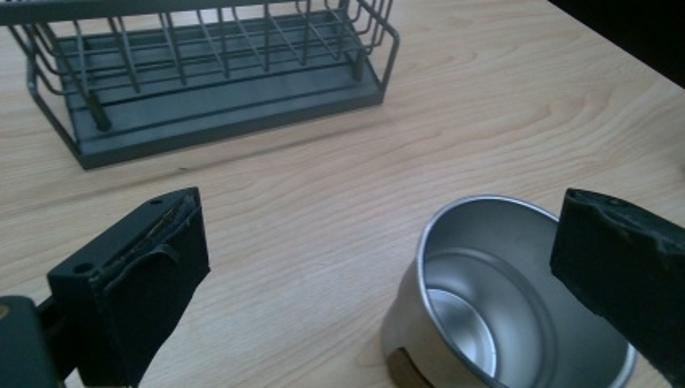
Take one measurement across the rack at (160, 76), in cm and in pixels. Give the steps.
Real size ≈ 23.3 cm
Opposite edges: (28, 84), (386, 84)
Size in the image = 386 - 28 = 358 px
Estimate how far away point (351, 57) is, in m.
0.293
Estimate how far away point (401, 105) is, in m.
0.311
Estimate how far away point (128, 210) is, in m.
0.214
